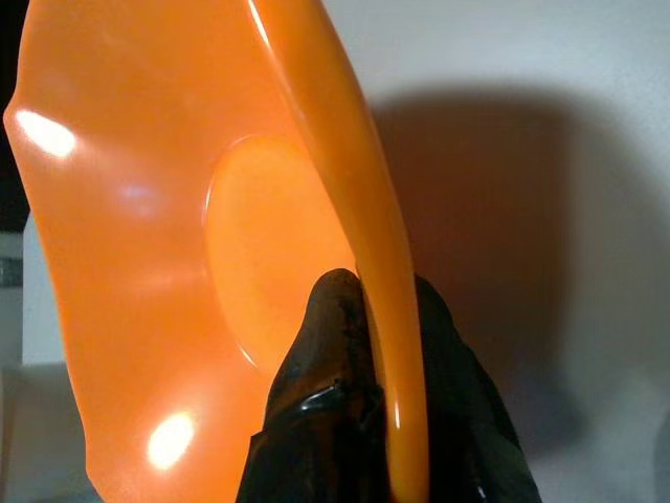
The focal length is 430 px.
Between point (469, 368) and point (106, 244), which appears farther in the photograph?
point (106, 244)

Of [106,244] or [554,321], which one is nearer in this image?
[554,321]

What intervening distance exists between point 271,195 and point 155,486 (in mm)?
121

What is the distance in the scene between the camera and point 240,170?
14.8 centimetres

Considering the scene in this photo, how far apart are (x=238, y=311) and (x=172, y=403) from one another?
0.156 feet

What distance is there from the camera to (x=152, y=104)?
139 mm

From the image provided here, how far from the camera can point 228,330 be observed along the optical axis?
0.579ft

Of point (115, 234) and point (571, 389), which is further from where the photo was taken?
point (115, 234)

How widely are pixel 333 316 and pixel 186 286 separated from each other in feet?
0.421

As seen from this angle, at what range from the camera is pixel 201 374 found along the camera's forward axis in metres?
0.175

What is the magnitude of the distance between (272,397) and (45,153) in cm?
14.4

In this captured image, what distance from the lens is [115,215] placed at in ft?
0.557

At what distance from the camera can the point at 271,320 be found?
15.6 centimetres

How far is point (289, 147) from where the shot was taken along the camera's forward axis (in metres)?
0.126

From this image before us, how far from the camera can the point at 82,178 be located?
163mm

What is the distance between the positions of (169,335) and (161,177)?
0.067 meters

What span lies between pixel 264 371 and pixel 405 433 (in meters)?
0.118

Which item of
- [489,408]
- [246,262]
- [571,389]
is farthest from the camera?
[246,262]

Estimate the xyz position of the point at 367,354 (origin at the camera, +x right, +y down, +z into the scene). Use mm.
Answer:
(5, 16, 64)

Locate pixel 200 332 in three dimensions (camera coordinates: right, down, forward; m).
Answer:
(-0.057, 0.036, 0.179)

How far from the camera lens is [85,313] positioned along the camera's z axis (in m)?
0.173

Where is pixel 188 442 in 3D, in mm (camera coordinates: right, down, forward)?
(-57, 77, 166)

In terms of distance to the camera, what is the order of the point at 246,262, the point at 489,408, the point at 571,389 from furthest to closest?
the point at 246,262, the point at 571,389, the point at 489,408
